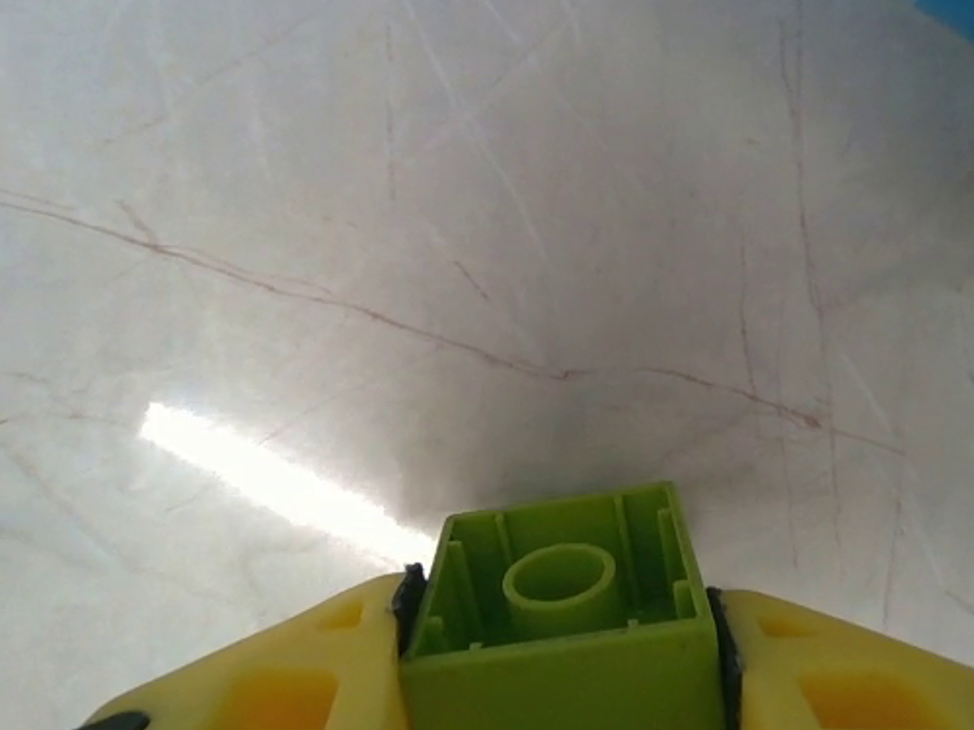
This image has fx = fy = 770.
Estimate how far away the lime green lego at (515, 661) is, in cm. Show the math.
Actual size ≈ 3.0 cm
Edge pixels: (403, 679), (714, 630)
Size in the image = √((714 − 403)² + (679 − 630)²) = 315 px
Depth = focal length × actual size ÷ size in the image = 770 × 3.0 ÷ 315 = 7.3 cm
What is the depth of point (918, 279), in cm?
10.4
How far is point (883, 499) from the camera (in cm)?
11.2
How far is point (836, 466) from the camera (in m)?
0.111
